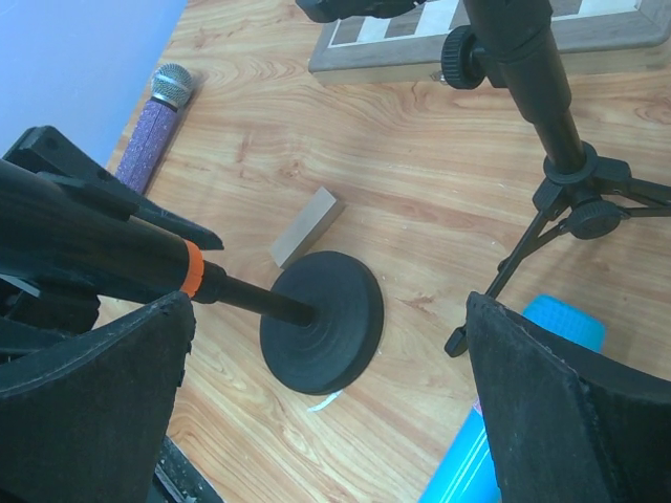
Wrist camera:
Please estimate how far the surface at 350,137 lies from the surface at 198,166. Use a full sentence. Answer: The distance separating the surface at 350,137 and the surface at 198,166 is roughly 22.5 cm.
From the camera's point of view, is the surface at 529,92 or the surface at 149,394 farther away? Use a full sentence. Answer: From the camera's viewpoint, the farther of the surface at 149,394 and the surface at 529,92 is the surface at 529,92.
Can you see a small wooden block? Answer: Yep
